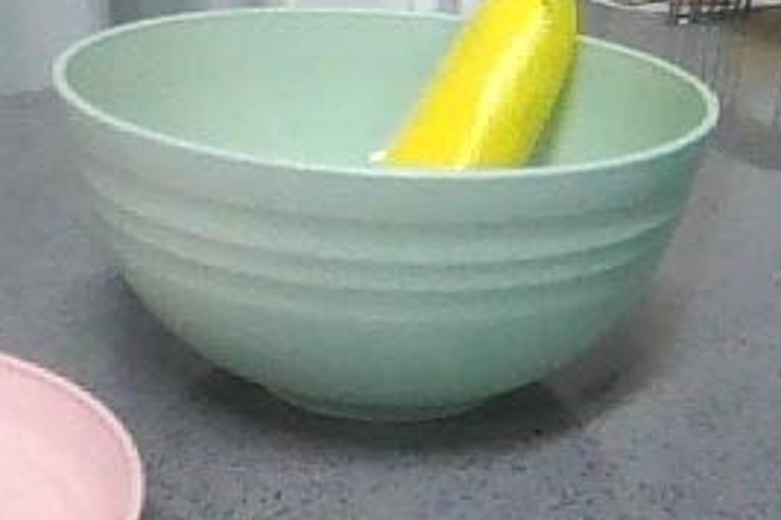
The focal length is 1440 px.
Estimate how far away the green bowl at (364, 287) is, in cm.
39.8
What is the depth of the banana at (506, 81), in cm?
50.5
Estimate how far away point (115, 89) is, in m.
0.459
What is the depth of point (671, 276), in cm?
58.7
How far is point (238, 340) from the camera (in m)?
0.393
